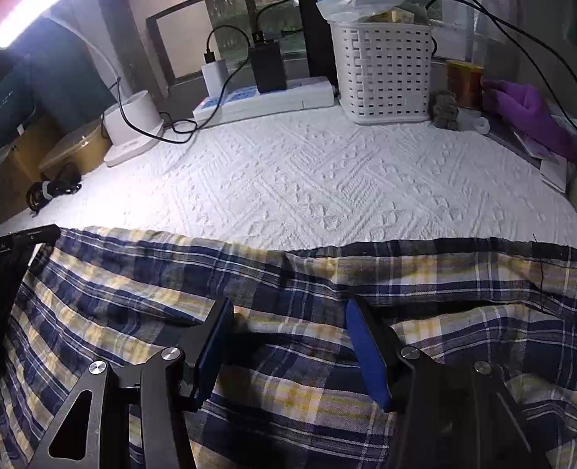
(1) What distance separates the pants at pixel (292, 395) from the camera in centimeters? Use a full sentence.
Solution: Relative to the camera, the pants at pixel (292, 395) sit at a depth of 9.0 cm.
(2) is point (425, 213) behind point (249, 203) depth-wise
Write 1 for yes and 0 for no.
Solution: 0
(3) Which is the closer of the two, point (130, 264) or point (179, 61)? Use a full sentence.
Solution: Between point (130, 264) and point (179, 61), the one closer to the camera is point (130, 264).
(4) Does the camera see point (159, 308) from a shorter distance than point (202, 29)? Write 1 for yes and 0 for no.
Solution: 1
